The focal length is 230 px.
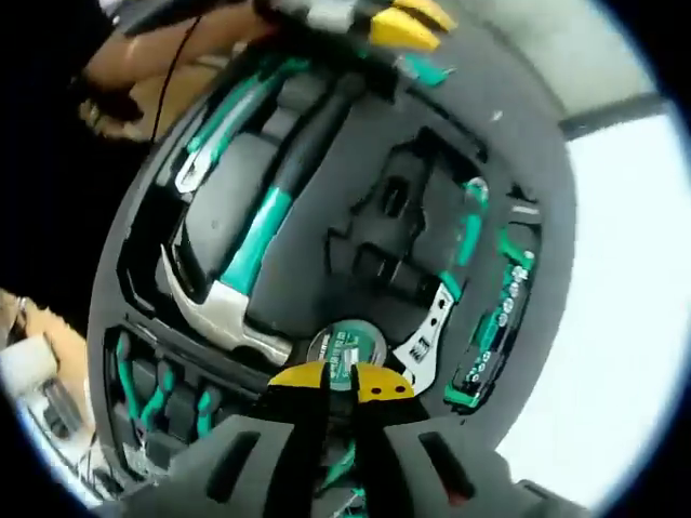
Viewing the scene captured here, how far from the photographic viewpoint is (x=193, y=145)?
0.11 metres

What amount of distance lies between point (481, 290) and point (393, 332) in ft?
0.31

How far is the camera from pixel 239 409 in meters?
0.13

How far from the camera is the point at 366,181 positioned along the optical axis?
0.477 feet

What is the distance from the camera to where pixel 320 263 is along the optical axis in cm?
13.8

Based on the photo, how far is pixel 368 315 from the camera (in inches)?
5.75

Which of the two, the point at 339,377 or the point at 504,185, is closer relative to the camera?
the point at 339,377

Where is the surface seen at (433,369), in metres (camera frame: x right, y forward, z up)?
(0.072, 0.162, -0.090)

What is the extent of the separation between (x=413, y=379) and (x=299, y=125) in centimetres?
20.8

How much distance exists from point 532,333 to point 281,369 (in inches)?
13.09

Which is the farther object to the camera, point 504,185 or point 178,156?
point 504,185

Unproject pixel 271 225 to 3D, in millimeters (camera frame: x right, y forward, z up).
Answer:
(-45, 134, 20)

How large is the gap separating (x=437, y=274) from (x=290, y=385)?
0.13 m

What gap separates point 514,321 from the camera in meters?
0.20

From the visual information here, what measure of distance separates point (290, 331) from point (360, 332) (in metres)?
0.04

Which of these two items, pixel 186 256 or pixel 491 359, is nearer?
pixel 186 256

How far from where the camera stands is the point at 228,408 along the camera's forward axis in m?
0.13

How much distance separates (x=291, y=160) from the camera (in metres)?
0.14

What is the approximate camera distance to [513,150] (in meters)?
0.25

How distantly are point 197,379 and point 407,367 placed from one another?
15.5cm

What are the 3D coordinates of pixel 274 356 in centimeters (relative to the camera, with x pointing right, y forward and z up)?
(-4.5, 13.2, -6.2)
